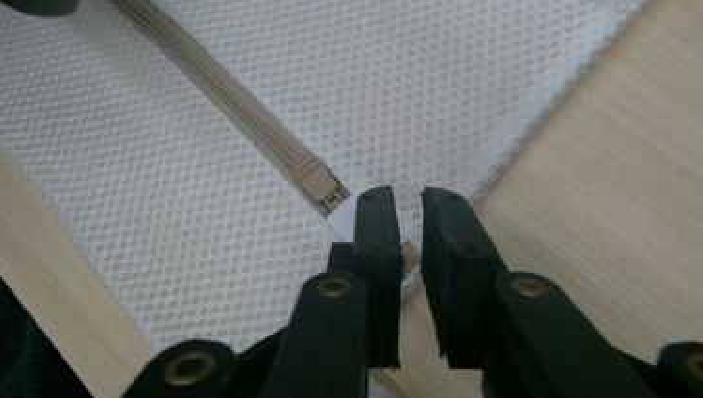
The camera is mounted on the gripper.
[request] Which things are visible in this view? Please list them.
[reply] Black gripper, white mesh item, beige zipper, wood-grain surface
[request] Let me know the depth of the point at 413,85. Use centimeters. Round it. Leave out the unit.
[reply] 15
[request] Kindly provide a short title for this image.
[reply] Gripper Above a Zippered Mesh Item
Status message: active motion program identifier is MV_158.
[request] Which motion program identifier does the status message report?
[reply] The reported motion program identifier is MV_158.
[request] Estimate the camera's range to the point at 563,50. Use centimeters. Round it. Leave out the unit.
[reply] 14
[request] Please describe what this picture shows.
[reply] A black two-fingered gripper is positioned above a white mesh item with a beige zipper, which lies on a light wood-grain surface.
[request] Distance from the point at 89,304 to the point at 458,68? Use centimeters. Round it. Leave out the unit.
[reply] 16
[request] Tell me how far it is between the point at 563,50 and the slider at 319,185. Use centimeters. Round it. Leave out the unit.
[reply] 10
